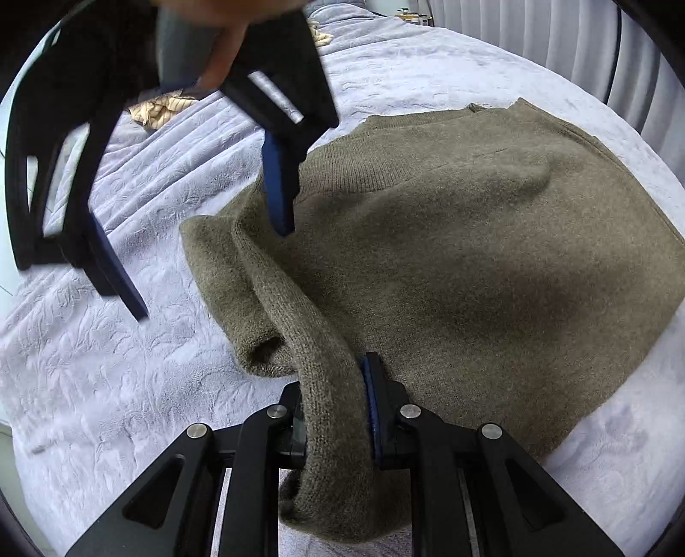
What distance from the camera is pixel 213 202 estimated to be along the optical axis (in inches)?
8.66

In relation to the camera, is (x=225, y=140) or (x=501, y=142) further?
(x=225, y=140)

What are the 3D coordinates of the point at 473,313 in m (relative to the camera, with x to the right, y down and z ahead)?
(0.059, 0.010, 0.108)

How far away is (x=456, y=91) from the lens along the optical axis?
249mm

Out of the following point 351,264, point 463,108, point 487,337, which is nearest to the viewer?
point 487,337

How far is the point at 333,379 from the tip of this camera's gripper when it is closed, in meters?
0.050

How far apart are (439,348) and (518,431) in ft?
0.173

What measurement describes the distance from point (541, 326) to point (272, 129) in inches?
5.46

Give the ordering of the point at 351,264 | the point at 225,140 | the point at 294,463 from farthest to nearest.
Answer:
1. the point at 225,140
2. the point at 351,264
3. the point at 294,463

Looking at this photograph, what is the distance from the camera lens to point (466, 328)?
10.6 centimetres

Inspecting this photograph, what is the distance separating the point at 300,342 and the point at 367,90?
345 millimetres

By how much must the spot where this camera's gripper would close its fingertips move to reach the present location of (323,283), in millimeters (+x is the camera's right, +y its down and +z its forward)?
(-10, -38, 4)

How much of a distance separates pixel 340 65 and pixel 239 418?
58.1 cm

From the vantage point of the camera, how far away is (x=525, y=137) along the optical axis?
0.165 meters

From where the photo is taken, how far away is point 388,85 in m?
0.282

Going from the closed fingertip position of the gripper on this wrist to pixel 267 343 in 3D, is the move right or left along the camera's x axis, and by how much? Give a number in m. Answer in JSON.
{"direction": "left", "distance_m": 0.031}

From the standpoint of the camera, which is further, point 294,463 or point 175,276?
point 175,276

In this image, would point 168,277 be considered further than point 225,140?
No

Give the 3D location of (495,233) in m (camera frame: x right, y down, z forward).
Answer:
(0.084, -0.031, 0.125)

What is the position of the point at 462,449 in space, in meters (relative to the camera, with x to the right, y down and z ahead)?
(0.035, 0.046, 0.060)

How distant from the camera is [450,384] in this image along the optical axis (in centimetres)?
9.7

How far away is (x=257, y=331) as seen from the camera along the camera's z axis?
10.3 centimetres

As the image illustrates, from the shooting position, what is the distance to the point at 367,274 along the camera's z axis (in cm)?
13.4

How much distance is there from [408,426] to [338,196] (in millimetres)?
143

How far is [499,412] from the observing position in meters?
0.084

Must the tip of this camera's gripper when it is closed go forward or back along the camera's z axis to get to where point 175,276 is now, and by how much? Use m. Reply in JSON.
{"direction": "forward", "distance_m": 0.058}
